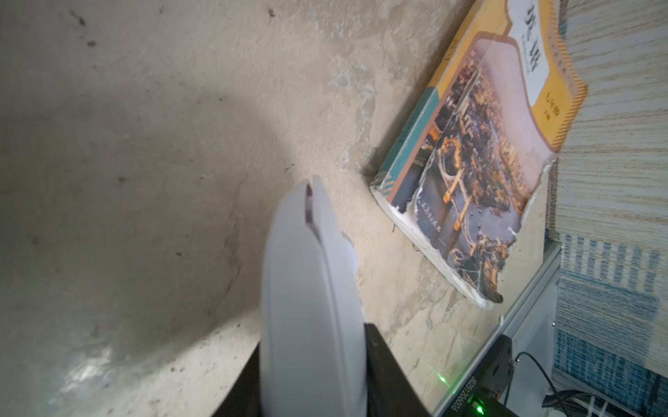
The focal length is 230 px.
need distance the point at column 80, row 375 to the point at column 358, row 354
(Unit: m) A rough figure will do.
0.09 m

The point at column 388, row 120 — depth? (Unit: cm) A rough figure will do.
14 cm

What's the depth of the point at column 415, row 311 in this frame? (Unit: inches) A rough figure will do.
7 in

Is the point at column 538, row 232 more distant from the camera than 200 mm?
yes

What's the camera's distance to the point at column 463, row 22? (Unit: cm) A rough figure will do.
15 cm

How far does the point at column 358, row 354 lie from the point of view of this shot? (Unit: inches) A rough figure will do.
3 in

